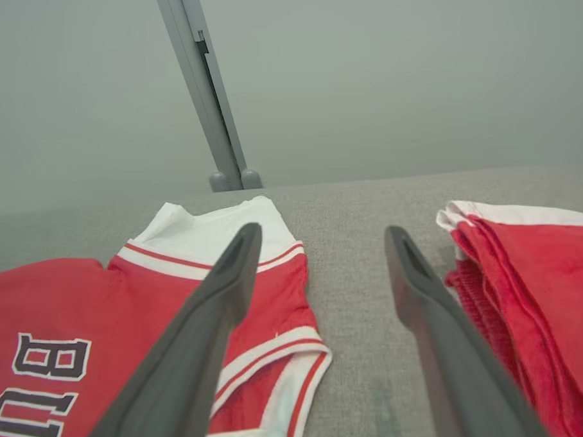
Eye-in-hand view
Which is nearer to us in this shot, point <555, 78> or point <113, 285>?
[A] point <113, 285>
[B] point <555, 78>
A
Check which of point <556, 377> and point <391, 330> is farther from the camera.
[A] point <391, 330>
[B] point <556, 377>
A
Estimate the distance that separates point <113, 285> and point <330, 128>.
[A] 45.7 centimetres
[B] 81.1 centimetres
A
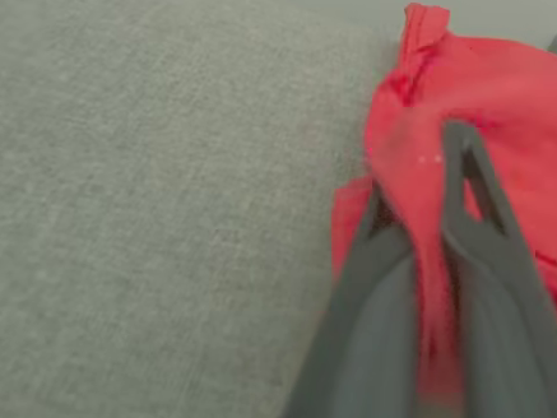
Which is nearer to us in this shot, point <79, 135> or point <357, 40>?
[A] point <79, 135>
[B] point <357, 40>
A
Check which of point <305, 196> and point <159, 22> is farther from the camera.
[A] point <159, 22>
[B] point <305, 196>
A
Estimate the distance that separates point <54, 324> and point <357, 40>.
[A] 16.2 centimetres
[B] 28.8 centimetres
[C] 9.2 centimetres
A
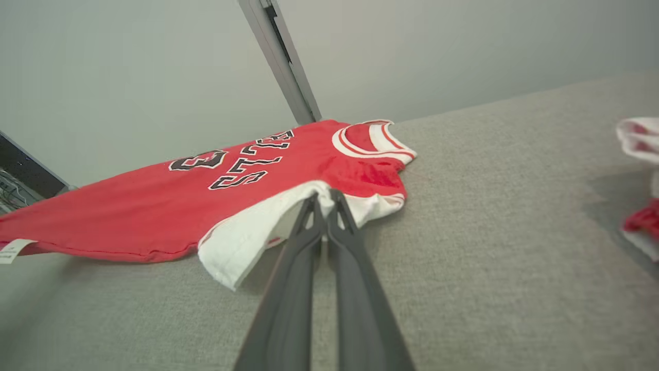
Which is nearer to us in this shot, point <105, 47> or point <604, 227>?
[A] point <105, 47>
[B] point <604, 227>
B
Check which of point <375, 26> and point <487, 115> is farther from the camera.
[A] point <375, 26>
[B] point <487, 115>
A
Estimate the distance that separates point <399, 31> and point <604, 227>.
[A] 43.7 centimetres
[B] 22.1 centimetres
A
